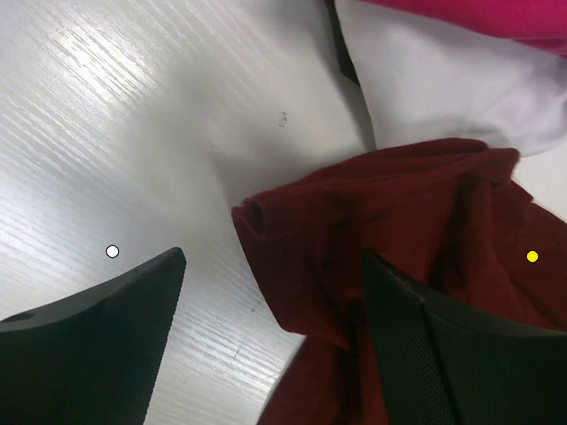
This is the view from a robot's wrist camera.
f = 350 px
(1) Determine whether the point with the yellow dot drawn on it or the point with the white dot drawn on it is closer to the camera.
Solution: the point with the white dot drawn on it
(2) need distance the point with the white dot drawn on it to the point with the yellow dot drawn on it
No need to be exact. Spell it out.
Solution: two hundred eighty-four millimetres
